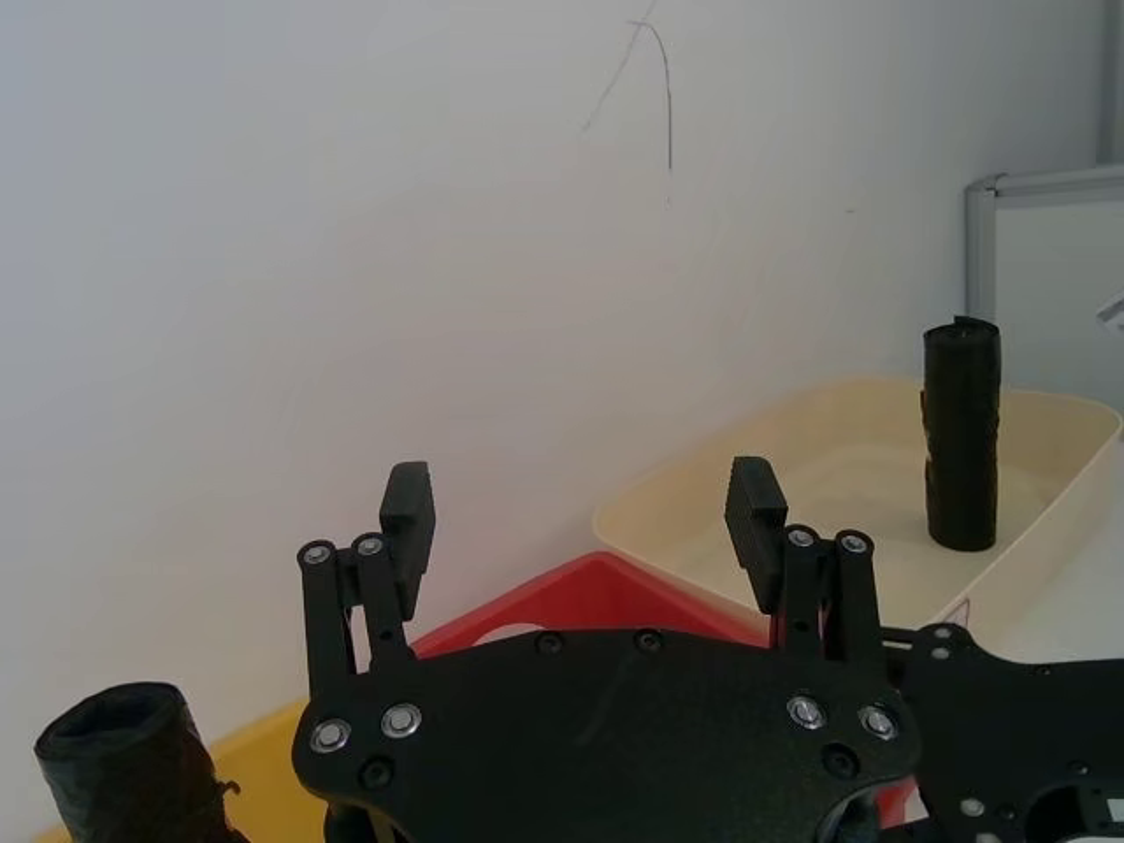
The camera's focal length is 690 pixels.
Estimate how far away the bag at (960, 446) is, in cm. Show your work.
True size ≈ 16.9 cm
Edge pixels: (960, 317), (960, 550)
Size in pixels = 550 − 317 = 233 px
Depth = focal length × true size / size in pixels = 690 × 16.9 / 233 = 50.0 cm
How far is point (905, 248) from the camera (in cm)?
74.1
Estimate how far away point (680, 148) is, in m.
0.503
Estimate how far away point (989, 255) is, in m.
0.824
